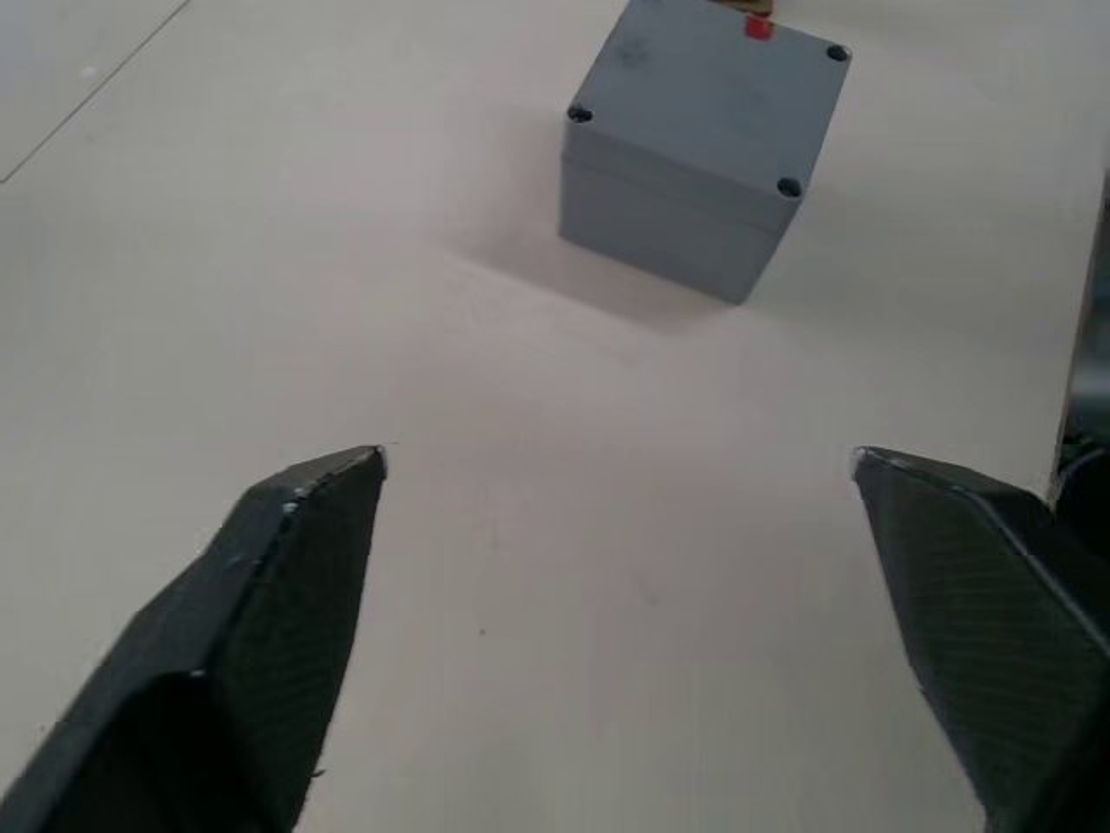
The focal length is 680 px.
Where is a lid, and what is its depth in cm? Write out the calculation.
Position in the image: (711, 94)
Opposite edges: (592, 66), (820, 145)
Apparent span = sqrt((820 - 592)^2 + (145 - 66)^2) = 241 px
True span ≈ 7.6 cm
Depth = focal length * true span / apparent span = 680 * 7.6 / 241 = 21.4 cm
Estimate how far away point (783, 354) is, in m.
0.240
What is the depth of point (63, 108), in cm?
26.9
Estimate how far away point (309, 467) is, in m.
0.087
